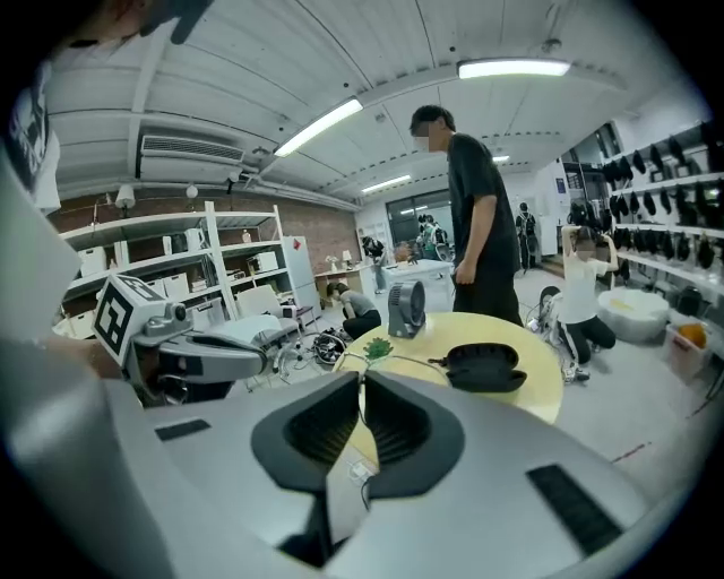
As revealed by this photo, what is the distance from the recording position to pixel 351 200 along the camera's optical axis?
16.405 ft

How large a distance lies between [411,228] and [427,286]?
376.6 cm

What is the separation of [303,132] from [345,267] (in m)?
2.31

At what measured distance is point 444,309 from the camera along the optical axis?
90.21 inches

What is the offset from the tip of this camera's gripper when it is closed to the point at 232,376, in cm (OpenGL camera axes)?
(-11.7, -3.4, -2.4)

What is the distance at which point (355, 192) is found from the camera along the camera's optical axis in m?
4.49

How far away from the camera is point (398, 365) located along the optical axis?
0.42m

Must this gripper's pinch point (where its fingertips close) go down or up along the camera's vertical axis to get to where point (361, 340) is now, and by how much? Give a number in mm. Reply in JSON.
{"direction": "down", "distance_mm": 145}

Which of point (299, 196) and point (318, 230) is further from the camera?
point (318, 230)

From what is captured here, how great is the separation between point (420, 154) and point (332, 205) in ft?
8.22

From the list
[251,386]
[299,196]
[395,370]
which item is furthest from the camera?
[299,196]

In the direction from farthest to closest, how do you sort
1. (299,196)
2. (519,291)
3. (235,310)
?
(299,196), (519,291), (235,310)

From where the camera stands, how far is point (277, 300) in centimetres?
221.5

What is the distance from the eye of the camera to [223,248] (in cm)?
163.2

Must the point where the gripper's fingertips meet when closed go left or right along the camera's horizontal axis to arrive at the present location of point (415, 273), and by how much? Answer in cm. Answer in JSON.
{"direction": "right", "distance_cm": 49.2}

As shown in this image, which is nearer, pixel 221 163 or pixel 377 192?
pixel 221 163

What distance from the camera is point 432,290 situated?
164.6 centimetres

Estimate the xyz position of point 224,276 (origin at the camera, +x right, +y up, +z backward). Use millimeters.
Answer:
(-1535, 107, -1616)

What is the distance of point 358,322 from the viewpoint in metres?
1.65

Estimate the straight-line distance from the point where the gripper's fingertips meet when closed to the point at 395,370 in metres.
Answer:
0.35

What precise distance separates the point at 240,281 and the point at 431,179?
5.31 metres

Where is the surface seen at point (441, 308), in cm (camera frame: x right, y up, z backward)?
(117.5, -32.4, -233.8)

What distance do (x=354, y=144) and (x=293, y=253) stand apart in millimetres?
2123

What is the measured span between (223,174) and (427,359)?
3.08 metres

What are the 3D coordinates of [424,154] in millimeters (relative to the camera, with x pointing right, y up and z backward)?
(1259, 2610, -2766)

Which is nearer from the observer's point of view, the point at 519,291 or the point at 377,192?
the point at 519,291

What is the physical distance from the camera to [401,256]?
5.230ft
